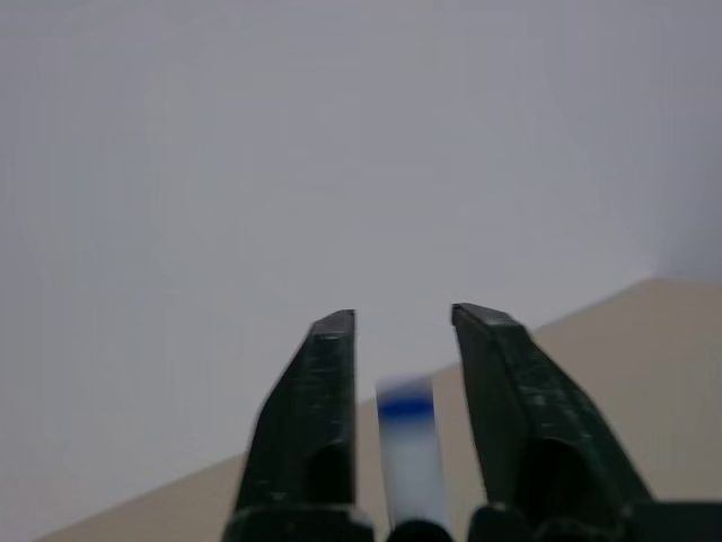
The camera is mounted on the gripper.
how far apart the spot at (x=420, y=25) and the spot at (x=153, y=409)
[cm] 55.3 centimeters
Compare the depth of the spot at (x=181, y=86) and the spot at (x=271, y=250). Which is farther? the spot at (x=271, y=250)
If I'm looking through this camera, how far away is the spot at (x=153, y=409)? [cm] 51.1 centimeters
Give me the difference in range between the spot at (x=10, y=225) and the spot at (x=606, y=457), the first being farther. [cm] 36.7 centimeters
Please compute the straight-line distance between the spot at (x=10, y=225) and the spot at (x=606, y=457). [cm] 53.3 centimeters
